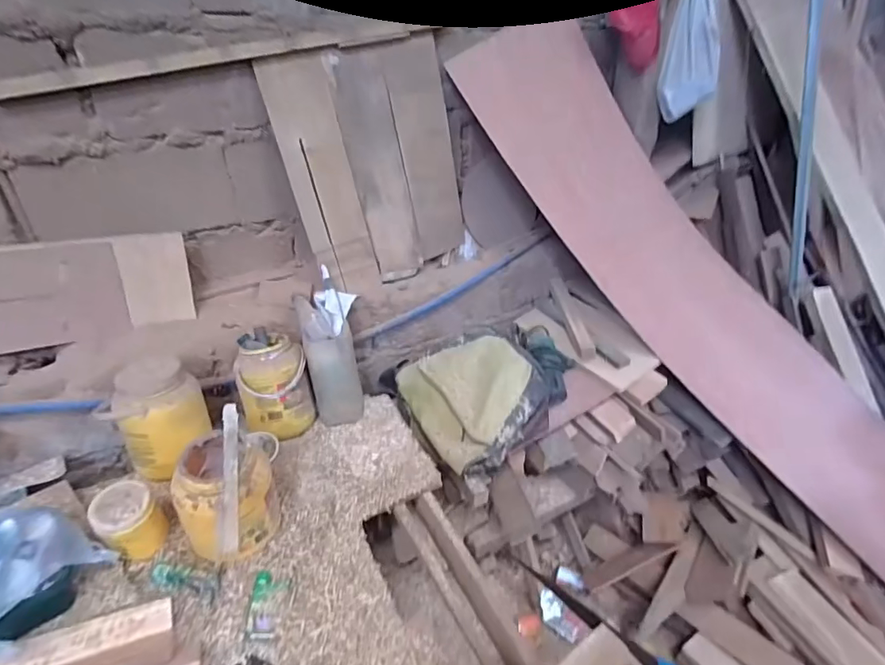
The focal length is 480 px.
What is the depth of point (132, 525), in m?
0.789
